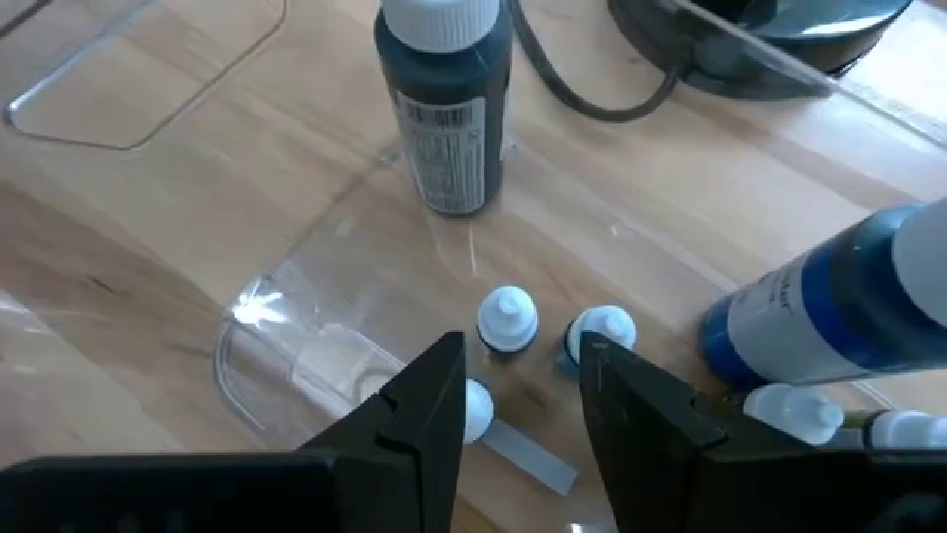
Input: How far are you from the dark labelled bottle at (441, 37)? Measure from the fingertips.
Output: 0.073 m
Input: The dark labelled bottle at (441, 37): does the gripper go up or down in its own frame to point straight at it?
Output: up
